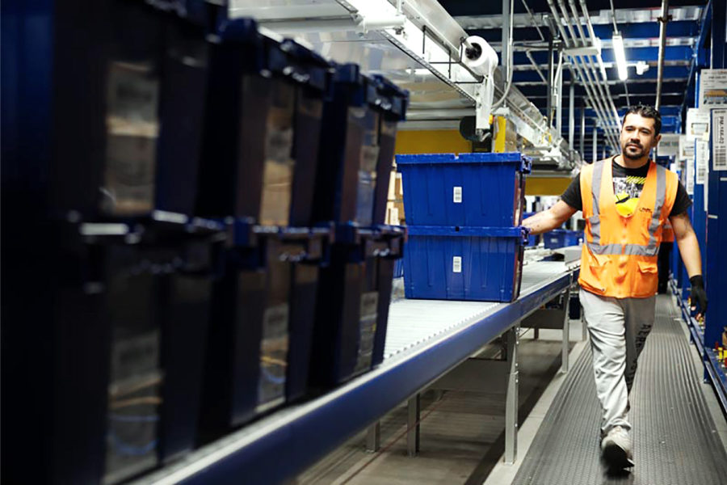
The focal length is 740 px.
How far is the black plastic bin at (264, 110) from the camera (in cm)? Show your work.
Endpoints: (253, 19), (225, 216)
Physical size ≈ 33.2 cm
Size in pixels = √((253 − 225)² + (216 − 19)²) = 199 px
Depth = focal length × physical size ÷ size in pixels = 740 × 33.2 ÷ 199 = 123.5 cm
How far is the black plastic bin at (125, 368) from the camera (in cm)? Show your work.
Endpoints: (112, 221), (112, 484)
Physical size ≈ 34.5 cm
Size in pixels = 484 − 221 = 263 px
Depth = focal length × physical size ÷ size in pixels = 740 × 34.5 ÷ 263 = 97.1 cm
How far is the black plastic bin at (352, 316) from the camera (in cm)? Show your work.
Endpoints: (358, 225), (327, 389)
Physical size ≈ 37.4 cm
Size in pixels = √((358 − 327)² + (389 − 225)²) = 167 px
Depth = focal length × physical size ÷ size in pixels = 740 × 37.4 ÷ 167 = 165.7 cm
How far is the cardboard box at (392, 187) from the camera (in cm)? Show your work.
Endpoints: (393, 170), (391, 200)
Physical size ≈ 23.6 cm
Size in pixels = √((393 − 391)² + (200 − 170)²) = 30 px
Depth = focal length × physical size ÷ size in pixels = 740 × 23.6 ÷ 30 = 582.1 cm
